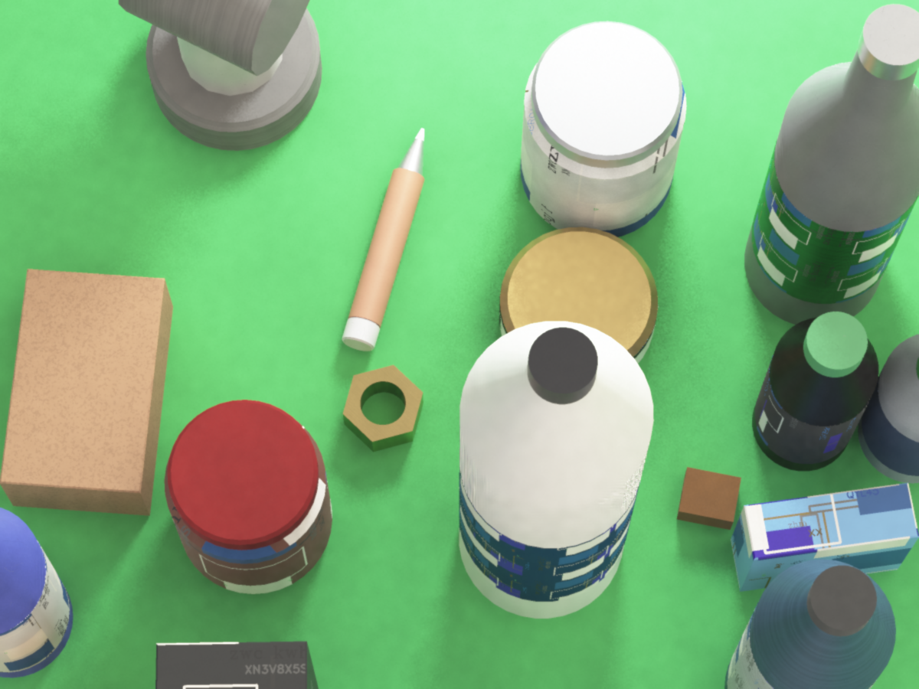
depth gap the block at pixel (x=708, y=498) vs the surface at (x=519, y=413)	0.25 m
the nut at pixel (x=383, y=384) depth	1.48 m
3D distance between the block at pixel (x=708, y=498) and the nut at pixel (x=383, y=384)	0.18 m
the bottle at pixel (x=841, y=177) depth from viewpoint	1.32 m
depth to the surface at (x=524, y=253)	1.48 m
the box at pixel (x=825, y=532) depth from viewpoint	1.39 m
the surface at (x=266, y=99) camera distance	1.51 m
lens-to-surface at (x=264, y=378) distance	1.49 m
